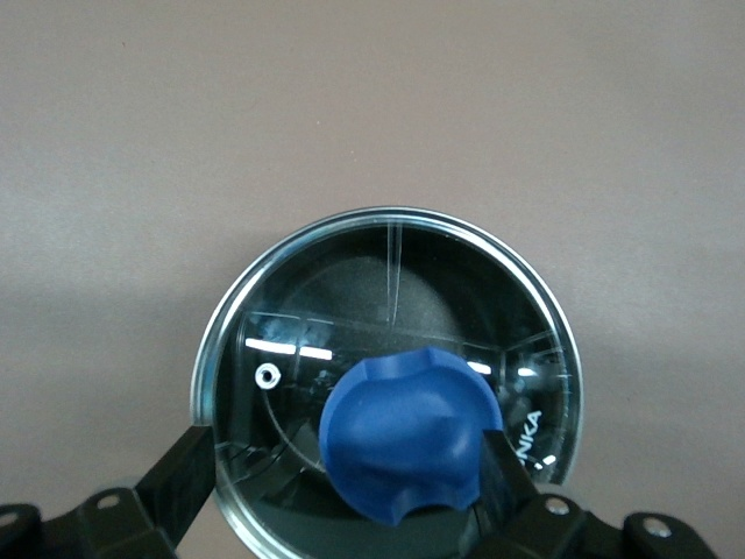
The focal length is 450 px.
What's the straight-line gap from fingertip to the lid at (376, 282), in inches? Something like 5.0 inches.
